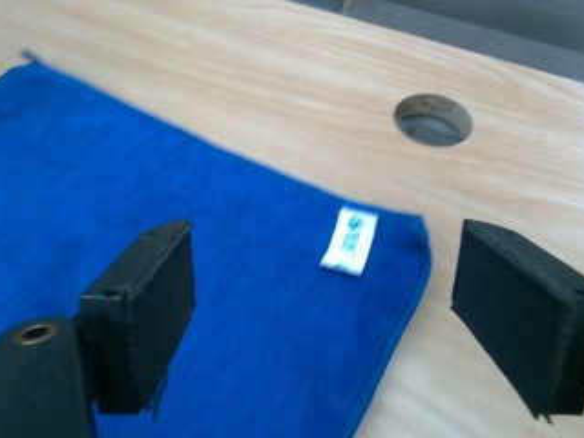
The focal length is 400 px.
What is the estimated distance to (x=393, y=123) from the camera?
0.836 feet

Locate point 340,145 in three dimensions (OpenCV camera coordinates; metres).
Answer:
(0.030, -0.046, 0.245)

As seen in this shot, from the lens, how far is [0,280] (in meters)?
0.194

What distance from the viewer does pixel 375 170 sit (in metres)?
0.233

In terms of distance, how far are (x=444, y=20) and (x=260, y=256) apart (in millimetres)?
1463

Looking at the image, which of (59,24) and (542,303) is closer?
(542,303)

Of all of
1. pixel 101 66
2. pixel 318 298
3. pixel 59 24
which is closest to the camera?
pixel 318 298

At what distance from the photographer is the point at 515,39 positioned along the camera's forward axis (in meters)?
1.296

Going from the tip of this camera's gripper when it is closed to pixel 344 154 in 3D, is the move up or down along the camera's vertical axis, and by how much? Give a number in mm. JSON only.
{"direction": "up", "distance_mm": 46}

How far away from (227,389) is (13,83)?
268mm

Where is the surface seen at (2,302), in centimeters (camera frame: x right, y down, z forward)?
(-13.8, 4.0, 18.7)

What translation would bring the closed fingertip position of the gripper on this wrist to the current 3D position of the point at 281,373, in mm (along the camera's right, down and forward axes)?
(-13, 59, 55)

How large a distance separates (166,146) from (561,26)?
1.585 metres

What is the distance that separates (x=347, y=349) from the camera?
0.170m

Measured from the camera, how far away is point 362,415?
0.158 m

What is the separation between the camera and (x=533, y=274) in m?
0.073

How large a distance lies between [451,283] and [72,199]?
20.7 cm

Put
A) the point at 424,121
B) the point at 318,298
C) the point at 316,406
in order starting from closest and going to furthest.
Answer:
1. the point at 316,406
2. the point at 318,298
3. the point at 424,121

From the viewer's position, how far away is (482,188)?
0.736 feet

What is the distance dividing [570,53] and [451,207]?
139.9 centimetres

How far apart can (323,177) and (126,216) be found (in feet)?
0.365

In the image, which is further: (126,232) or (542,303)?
(126,232)

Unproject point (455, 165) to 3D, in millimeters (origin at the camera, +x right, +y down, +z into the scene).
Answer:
(97, -32, 234)

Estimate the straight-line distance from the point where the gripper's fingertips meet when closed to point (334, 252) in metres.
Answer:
0.087

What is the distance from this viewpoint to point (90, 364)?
0.215 feet

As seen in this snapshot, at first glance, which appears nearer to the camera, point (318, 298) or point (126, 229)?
point (318, 298)

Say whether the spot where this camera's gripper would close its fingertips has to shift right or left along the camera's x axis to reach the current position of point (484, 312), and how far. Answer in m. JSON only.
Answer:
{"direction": "right", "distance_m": 0.034}
